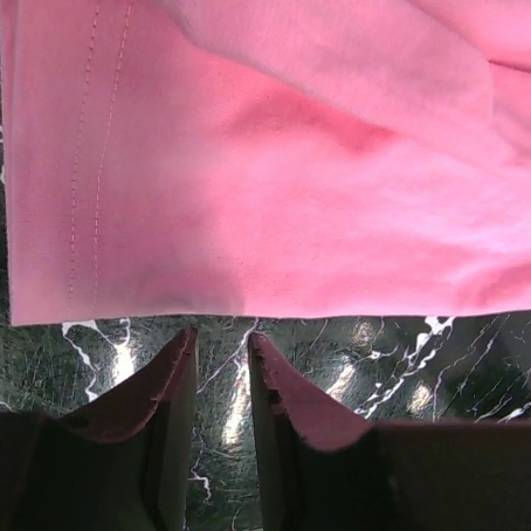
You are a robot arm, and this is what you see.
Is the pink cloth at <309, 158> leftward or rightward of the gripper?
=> right
